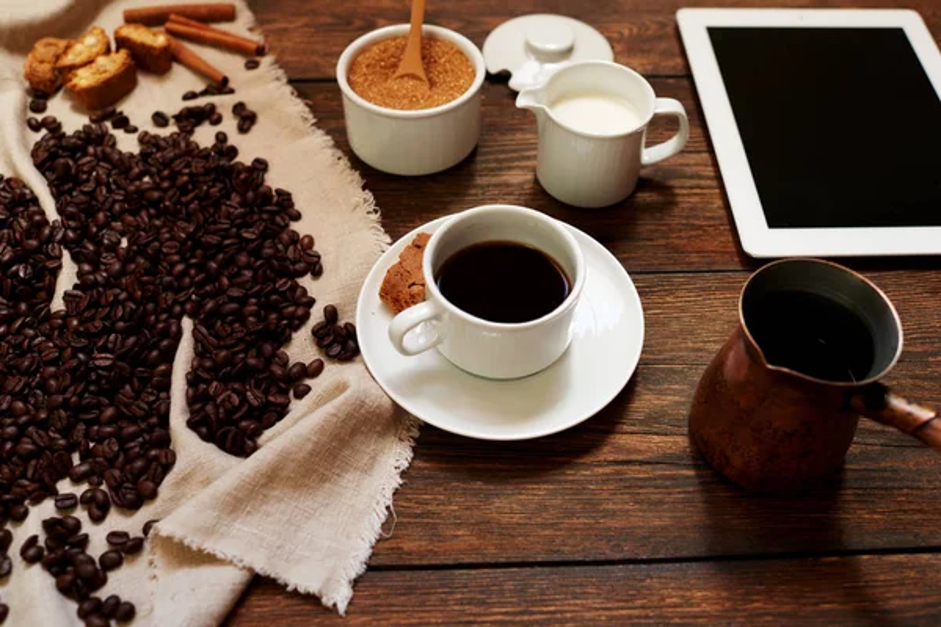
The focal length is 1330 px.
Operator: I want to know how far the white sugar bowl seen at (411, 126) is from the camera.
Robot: Its depth is about 0.793 meters.
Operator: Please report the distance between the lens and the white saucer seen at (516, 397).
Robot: 0.701 meters, roughly.
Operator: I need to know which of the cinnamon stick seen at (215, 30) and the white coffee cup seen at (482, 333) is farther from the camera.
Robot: Farther: the cinnamon stick
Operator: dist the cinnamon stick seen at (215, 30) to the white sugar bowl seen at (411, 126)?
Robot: Looks like 0.197 meters.
